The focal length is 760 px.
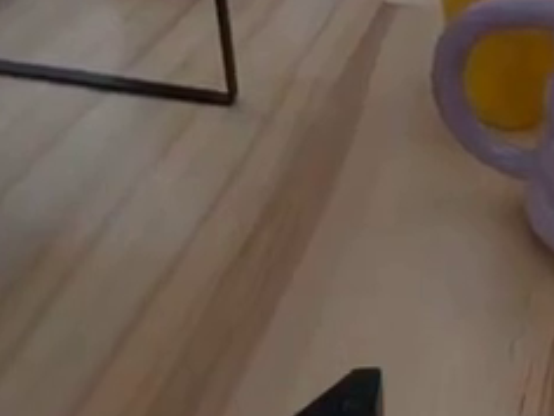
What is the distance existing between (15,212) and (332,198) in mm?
141

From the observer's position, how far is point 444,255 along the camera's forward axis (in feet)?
1.056

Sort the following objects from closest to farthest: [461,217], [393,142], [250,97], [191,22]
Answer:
[461,217]
[393,142]
[250,97]
[191,22]

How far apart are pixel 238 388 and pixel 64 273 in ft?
0.322

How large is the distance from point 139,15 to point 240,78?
0.103 meters

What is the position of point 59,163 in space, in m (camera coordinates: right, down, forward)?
(-0.101, -0.020, 0.396)

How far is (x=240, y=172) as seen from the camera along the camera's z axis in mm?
379

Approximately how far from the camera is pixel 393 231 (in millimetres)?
337

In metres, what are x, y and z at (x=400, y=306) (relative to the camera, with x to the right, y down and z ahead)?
(0.050, 0.040, 0.301)

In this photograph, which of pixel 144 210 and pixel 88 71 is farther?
pixel 88 71

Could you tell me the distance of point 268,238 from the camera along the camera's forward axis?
340 mm

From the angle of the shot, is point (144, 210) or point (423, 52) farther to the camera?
point (423, 52)

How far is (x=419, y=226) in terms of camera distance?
33.7 cm

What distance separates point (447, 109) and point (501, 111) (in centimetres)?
6.7

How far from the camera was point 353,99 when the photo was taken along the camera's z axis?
422 mm

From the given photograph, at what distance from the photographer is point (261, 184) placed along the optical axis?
1.216 feet

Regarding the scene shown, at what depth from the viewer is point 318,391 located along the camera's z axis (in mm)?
274

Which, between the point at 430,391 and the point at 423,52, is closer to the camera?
the point at 430,391

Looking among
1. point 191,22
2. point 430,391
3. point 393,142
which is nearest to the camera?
point 430,391

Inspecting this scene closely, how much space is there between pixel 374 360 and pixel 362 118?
164 millimetres

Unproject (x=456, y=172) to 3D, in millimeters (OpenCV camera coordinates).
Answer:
(88, -17, 365)

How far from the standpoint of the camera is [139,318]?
311 millimetres

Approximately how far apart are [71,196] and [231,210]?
2.94 inches
